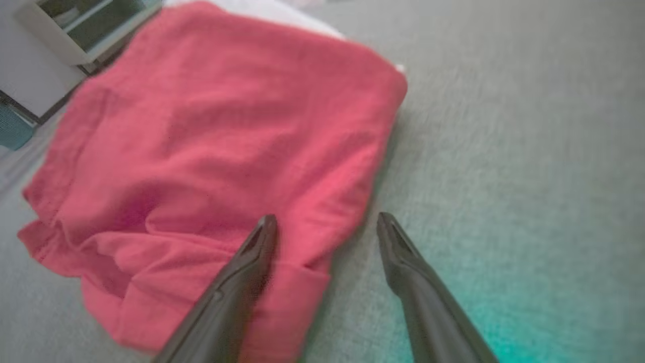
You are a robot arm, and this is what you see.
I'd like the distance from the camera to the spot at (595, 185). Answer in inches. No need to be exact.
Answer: ~3in
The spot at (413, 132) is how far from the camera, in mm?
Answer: ~121mm
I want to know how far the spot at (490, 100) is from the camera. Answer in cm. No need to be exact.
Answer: ~12cm
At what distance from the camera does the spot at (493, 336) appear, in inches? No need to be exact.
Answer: ~3in
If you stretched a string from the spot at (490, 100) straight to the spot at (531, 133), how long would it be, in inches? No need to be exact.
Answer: ~1in
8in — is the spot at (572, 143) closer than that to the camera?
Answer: yes
